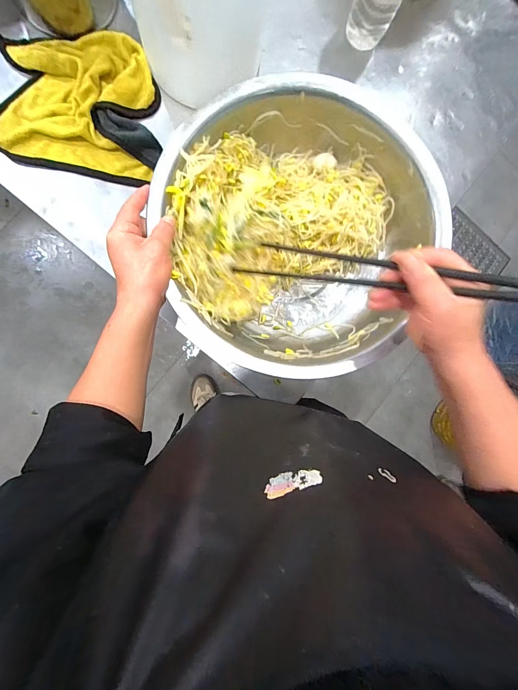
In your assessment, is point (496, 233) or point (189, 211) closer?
point (189, 211)

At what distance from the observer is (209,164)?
1.148ft

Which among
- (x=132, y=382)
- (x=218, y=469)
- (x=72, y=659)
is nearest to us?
(x=72, y=659)

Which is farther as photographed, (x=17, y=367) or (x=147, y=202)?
(x=17, y=367)

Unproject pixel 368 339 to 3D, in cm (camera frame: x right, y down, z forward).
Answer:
(13.7, -0.7, 37.7)

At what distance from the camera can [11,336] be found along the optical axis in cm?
114.2

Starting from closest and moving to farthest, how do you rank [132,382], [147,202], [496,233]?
[132,382] → [147,202] → [496,233]

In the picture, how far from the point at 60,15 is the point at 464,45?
1.986 ft

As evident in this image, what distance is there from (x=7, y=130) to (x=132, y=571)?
0.535 m

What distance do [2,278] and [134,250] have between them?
116.3 centimetres

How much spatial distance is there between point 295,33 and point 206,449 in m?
0.597

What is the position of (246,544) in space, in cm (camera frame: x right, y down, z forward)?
(-0.7, 10.8, 16.2)

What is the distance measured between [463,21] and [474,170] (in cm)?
24.0

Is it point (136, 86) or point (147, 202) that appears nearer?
point (147, 202)

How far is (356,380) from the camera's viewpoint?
51.03 inches

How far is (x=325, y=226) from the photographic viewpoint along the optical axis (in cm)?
39.6

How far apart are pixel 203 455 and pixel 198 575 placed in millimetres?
93

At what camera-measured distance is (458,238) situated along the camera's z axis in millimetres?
1352

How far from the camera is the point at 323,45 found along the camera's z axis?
17.96 inches

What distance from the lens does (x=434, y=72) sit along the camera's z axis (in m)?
0.487

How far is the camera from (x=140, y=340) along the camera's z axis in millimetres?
304

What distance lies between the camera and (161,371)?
1.202 m

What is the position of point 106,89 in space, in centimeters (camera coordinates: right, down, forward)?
(-20.2, -34.0, 39.8)
